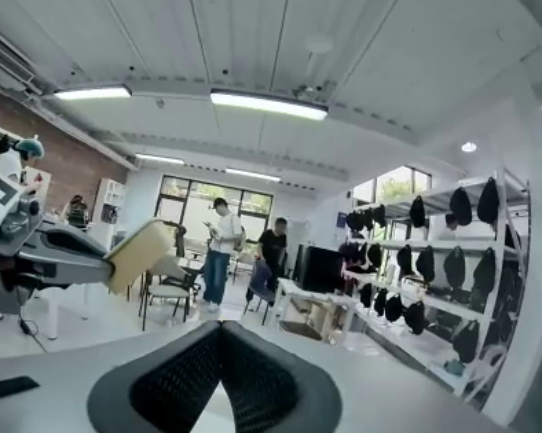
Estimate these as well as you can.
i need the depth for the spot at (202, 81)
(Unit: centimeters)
Roughly 222.9 centimeters from the viewpoint.
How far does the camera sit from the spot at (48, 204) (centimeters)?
I'd say 280.0 centimeters.
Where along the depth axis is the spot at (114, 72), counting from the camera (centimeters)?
That's 190.3 centimeters.
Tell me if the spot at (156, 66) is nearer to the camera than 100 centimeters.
no
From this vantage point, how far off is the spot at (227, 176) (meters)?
4.764 meters from the camera.
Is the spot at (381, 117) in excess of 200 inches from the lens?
no
